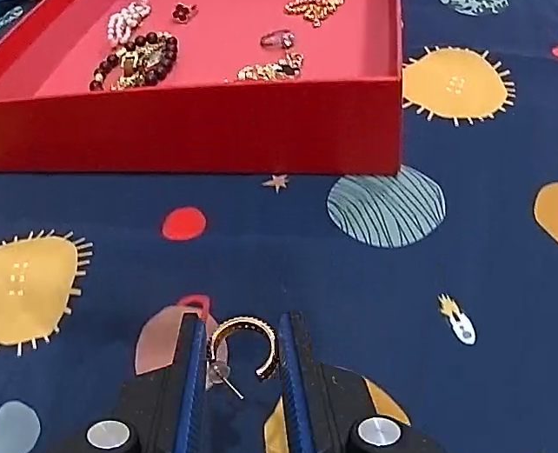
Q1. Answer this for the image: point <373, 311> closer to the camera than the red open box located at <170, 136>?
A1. Yep

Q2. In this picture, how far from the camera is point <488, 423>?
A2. 15.5 centimeters

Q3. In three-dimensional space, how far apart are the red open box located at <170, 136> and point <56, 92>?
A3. 14.5 centimeters

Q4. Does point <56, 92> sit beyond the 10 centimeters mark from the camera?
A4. Yep

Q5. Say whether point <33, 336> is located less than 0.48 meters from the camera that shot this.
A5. Yep

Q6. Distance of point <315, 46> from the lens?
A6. 31.6 centimeters

